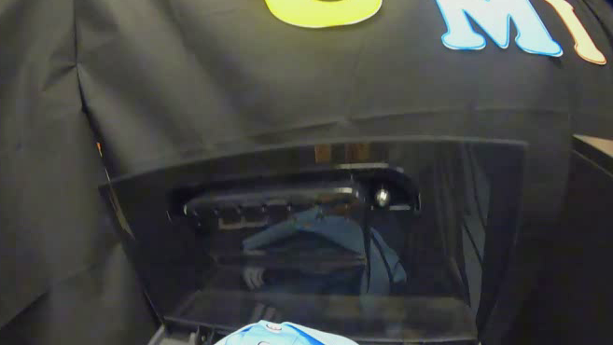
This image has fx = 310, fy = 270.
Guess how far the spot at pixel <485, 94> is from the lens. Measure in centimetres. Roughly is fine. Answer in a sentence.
The range from the camera to the spot at pixel <485, 94> is 63 cm.
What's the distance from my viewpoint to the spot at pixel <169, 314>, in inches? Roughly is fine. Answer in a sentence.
Along the camera's viewing axis, the spot at pixel <169, 314> is 11 in out.
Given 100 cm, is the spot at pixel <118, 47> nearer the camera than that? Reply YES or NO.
YES.
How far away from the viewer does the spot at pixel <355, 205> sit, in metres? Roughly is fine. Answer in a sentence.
Seen from the camera, the spot at pixel <355, 205> lies at a depth of 0.20 m.
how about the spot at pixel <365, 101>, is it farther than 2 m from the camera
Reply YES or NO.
NO.
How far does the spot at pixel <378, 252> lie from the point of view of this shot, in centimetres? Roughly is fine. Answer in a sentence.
The spot at pixel <378, 252> has a depth from the camera of 22 cm.
